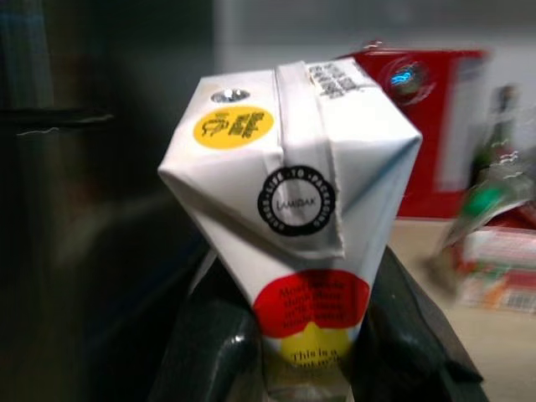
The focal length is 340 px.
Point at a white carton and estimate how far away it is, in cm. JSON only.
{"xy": [289, 173], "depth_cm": 5.4}
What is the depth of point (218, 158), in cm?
5.4
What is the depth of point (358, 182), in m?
0.06
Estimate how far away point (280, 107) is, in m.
0.06
